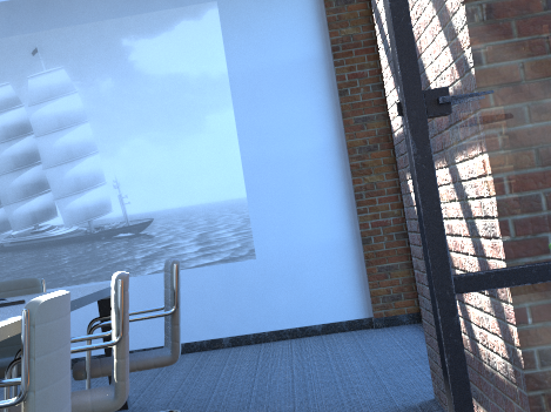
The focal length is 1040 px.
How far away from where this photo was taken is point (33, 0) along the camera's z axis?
9407 mm

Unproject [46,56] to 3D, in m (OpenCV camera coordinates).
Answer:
(-2.10, -1.37, 9.40)

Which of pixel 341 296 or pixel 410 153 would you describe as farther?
pixel 341 296

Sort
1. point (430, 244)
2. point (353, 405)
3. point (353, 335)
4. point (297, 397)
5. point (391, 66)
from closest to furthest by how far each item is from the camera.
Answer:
point (430, 244)
point (391, 66)
point (353, 405)
point (297, 397)
point (353, 335)

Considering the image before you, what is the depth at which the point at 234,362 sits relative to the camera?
8.28 meters

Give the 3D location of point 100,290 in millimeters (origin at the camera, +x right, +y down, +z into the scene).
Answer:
(-987, 478, 5816)

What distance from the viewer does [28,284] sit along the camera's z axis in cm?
703

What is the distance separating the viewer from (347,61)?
30.4 feet

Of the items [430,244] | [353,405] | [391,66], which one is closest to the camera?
[430,244]

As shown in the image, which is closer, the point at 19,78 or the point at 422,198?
the point at 422,198

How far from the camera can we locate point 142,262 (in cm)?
936

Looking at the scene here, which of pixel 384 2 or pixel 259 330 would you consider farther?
pixel 259 330

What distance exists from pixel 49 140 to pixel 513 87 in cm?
764

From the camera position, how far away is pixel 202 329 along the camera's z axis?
30.7 ft

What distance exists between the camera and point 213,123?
9.38 meters

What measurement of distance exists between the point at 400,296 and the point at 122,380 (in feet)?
16.8

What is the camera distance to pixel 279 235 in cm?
936

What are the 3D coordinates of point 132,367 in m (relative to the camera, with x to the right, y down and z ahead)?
(-0.79, 0.89, 5.69)

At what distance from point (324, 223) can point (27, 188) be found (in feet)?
8.93

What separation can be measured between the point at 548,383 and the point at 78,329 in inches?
299

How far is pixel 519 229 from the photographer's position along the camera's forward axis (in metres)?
2.19

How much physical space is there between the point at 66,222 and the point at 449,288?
7.56 meters

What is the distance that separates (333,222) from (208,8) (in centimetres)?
223
